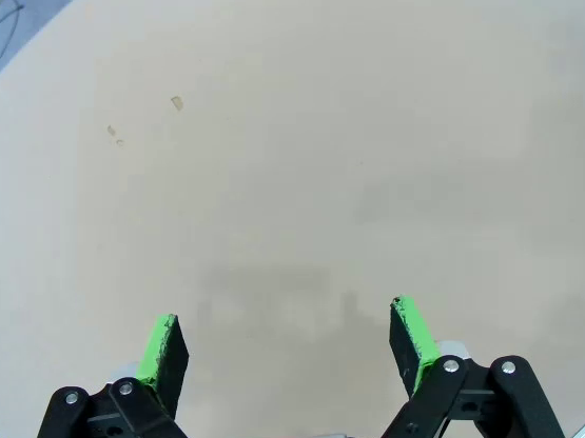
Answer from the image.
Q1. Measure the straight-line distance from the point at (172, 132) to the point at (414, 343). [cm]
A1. 23.0 centimeters

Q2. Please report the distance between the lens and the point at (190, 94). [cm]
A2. 27.1 centimeters

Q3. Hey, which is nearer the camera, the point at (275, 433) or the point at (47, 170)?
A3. the point at (275, 433)

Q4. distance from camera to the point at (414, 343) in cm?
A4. 10.7 centimeters

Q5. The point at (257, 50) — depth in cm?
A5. 26.8 centimeters

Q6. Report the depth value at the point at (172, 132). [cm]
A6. 27.0 centimeters

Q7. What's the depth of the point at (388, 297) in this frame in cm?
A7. 24.3 centimeters

